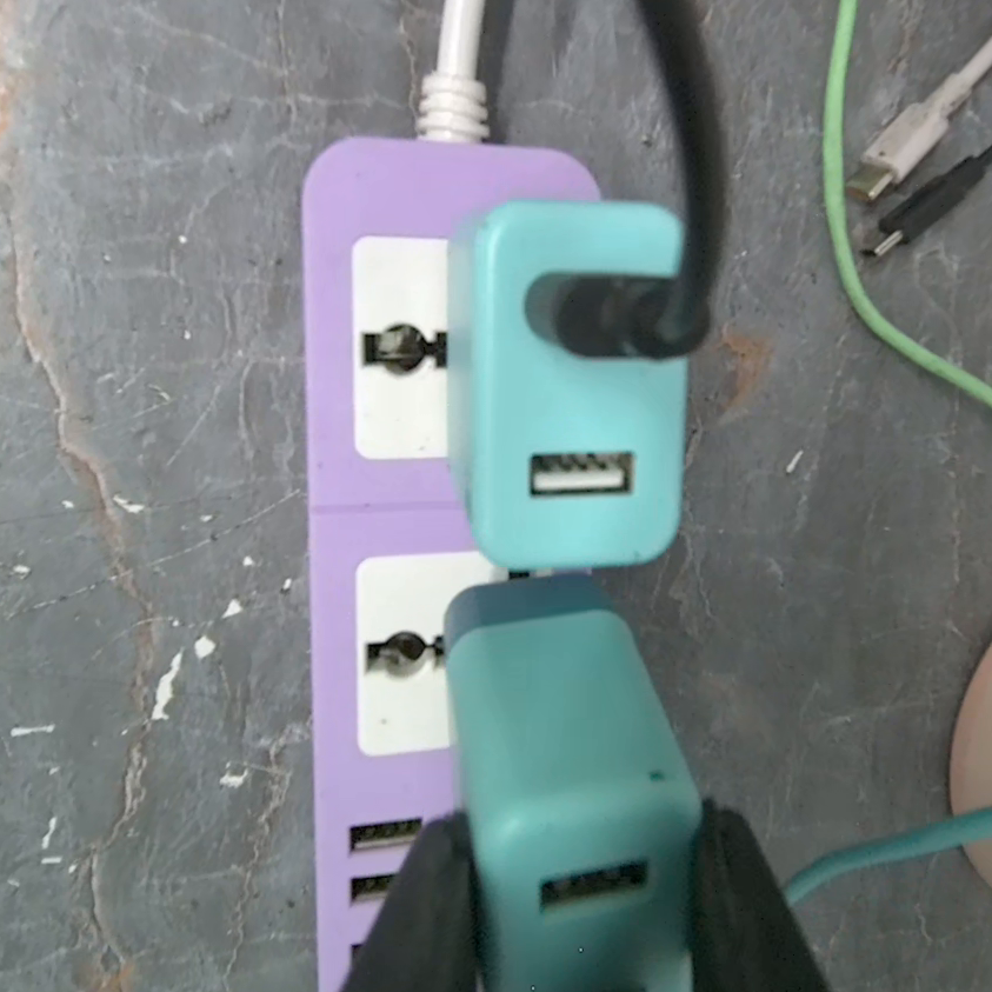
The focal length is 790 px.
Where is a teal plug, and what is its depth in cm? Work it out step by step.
Pixel: (566, 428)
Opposite edges: (567, 202), (567, 568)
Size in the image = 568 − 202 = 366 px
True size ≈ 3.9 cm
Distance from the camera = focal length × true size / size in the image = 790 × 3.9 / 366 = 8.4 cm
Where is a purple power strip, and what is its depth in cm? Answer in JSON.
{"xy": [385, 188], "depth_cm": 12.4}
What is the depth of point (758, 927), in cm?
6.7
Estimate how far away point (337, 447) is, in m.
0.128
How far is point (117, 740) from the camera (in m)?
0.157
